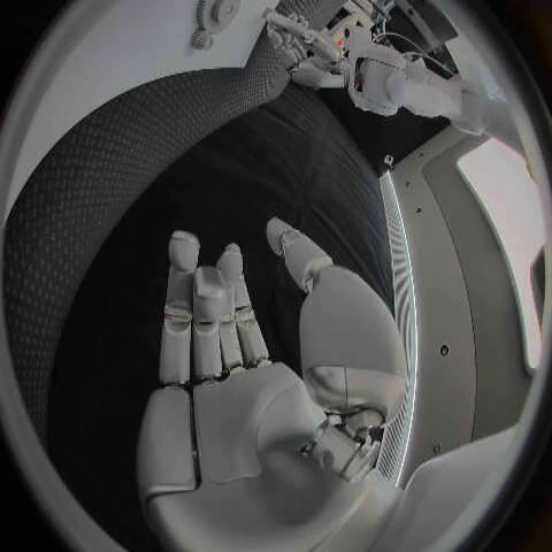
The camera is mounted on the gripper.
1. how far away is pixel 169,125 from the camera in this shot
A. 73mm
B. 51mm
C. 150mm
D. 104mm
C. 150mm
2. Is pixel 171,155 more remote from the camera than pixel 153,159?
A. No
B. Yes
B. Yes
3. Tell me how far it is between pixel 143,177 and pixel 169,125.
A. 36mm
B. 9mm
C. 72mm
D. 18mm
C. 72mm
